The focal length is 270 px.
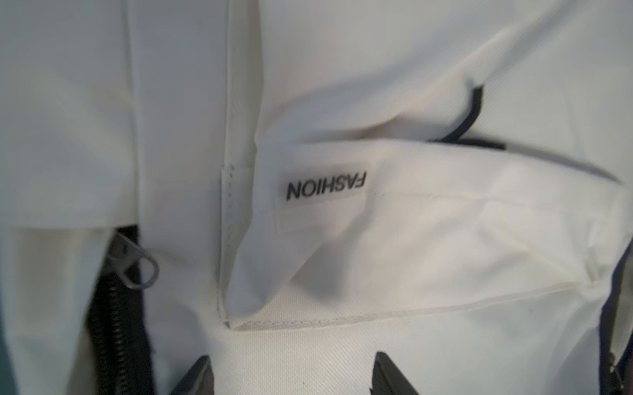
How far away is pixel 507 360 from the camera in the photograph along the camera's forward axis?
185mm

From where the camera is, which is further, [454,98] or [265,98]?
[454,98]

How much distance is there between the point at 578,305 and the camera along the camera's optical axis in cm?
21.1

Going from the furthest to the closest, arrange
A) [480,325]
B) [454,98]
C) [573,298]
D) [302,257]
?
1. [573,298]
2. [480,325]
3. [454,98]
4. [302,257]

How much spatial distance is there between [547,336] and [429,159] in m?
0.166

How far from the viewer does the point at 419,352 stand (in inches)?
6.16

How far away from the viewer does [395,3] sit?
0.410 feet

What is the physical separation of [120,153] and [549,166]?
218 mm

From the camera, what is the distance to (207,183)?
3.96 inches

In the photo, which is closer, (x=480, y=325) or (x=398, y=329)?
(x=398, y=329)

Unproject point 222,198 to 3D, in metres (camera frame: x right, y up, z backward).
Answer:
(-0.038, -0.001, -0.104)

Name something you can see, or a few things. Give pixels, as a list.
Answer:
- black zipper [114,328]

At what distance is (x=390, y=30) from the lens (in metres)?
0.125

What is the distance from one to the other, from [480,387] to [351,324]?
10.9 centimetres

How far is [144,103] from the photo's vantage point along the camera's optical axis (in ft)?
0.276

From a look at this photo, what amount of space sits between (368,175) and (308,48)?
2.18 inches

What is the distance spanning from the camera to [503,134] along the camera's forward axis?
6.36 inches

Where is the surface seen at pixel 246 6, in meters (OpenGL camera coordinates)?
(-0.026, 0.065, -0.096)
